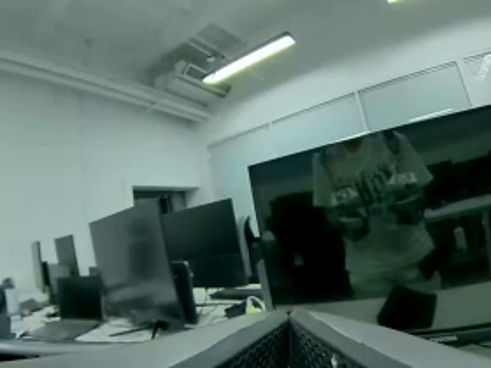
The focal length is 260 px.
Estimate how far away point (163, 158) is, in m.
3.479
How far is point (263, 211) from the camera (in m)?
0.492
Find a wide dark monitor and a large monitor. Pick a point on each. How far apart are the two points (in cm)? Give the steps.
Wide dark monitor: at (200, 237), depth ≈ 109.5 cm
Large monitor: at (439, 228), depth ≈ 36.4 cm
Difference in the image plane ≈ 62.1 cm
Depth difference = 109.5 − 36.4 = 73.1 cm
Distance = √(difference in the image plane² + depth difference²) = √(62.1² + 73.1²) = 95.9 cm
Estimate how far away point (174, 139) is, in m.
3.695
